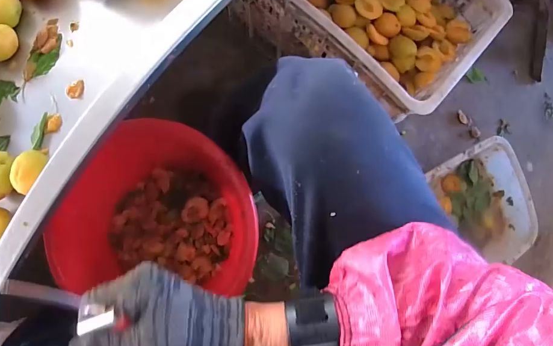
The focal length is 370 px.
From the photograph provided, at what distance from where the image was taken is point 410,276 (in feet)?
0.832

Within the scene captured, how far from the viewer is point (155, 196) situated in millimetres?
643

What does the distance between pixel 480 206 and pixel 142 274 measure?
778mm

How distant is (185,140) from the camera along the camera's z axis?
1.718 ft

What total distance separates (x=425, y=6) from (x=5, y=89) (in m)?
0.669

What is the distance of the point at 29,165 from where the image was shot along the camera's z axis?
0.281 meters

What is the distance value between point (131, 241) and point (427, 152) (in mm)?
632

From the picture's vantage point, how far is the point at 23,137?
1.044 ft

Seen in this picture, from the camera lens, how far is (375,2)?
1.922 feet

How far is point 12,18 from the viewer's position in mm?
314

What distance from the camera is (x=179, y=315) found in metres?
0.219

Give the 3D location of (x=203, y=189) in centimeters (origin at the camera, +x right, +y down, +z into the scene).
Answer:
(-13.3, 2.9, 66.6)

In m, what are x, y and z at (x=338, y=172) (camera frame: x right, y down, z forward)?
(0.045, -0.001, 0.268)

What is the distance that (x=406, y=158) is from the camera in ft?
0.946

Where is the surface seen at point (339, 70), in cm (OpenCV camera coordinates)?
(5.0, -8.1, 28.2)
